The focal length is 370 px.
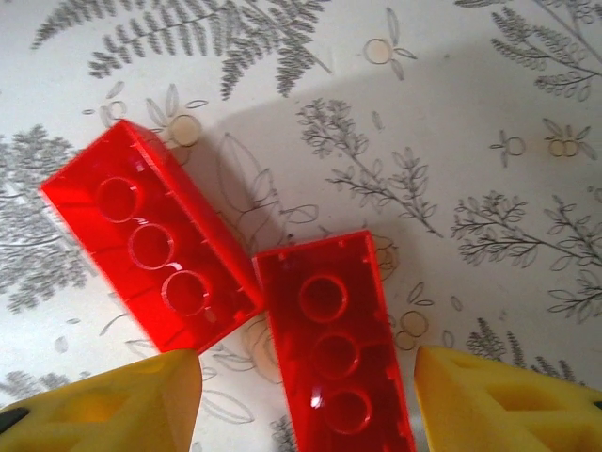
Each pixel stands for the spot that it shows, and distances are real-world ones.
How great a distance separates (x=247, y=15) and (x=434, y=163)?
76 millimetres

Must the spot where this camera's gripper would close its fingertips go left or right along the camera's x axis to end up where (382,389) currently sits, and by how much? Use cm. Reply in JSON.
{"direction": "right", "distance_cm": 2.0}

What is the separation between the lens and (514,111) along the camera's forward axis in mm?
113

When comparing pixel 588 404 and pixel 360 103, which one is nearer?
pixel 588 404

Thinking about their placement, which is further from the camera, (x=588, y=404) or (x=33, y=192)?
(x=33, y=192)

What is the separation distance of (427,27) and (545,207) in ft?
0.221

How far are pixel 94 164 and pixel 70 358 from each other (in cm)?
7.1

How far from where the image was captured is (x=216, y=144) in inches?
4.71

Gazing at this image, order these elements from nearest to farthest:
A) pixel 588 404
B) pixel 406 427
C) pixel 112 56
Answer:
pixel 588 404
pixel 406 427
pixel 112 56

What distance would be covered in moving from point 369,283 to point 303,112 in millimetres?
58

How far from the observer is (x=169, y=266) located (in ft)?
0.335

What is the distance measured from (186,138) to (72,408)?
0.082 meters

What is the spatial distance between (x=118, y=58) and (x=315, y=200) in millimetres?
80

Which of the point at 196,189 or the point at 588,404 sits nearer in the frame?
the point at 588,404

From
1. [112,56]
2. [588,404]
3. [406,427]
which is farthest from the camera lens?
[112,56]

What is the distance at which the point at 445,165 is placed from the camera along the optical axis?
115 mm

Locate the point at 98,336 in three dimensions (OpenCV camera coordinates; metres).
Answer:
(-0.071, 0.038, 0.125)

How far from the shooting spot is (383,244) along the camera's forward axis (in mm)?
118

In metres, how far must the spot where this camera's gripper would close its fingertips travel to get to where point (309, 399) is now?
0.016

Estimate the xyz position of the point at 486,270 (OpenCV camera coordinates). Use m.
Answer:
(0.058, 0.014, 0.116)

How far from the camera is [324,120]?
11.7 cm

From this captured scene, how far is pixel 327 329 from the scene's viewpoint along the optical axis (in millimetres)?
101

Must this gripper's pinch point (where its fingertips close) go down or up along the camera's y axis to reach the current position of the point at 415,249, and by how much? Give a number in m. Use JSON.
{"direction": "up", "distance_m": 0.028}

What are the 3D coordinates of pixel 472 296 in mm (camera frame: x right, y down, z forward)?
(54, 22, 117)

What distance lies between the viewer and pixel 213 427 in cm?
12.4

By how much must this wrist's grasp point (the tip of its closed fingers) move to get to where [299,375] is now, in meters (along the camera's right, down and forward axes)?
(-0.002, 0.006, 0.010)

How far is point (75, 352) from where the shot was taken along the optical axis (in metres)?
0.126
